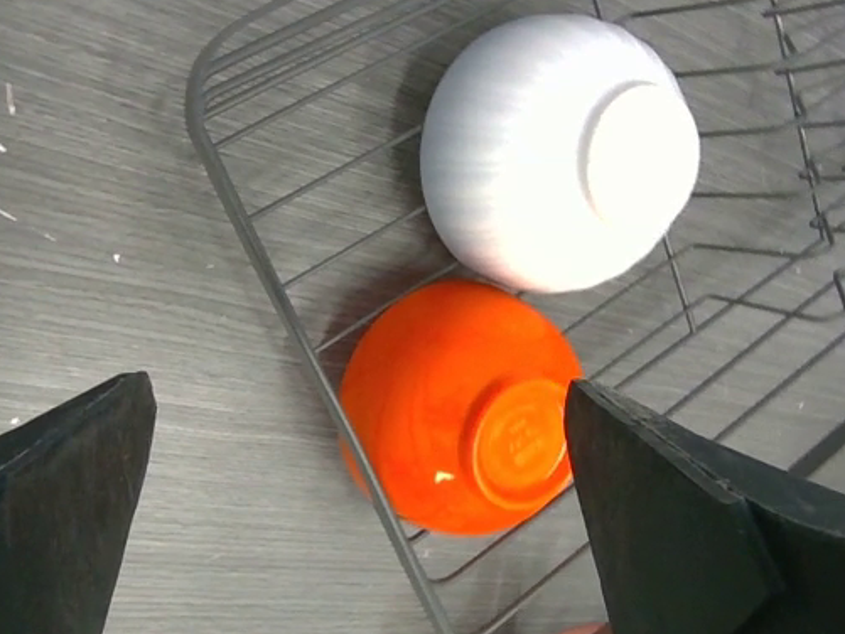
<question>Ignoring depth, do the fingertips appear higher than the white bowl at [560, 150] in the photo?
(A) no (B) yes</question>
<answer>A</answer>
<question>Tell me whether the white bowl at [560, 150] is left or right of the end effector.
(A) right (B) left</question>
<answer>A</answer>
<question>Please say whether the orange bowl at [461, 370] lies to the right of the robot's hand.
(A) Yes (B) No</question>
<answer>A</answer>
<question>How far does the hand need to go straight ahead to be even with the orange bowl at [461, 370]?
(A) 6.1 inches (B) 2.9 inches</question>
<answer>B</answer>
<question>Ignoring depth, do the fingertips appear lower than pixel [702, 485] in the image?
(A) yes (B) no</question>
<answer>B</answer>
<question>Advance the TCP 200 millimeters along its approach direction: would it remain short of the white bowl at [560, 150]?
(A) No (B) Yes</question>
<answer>A</answer>
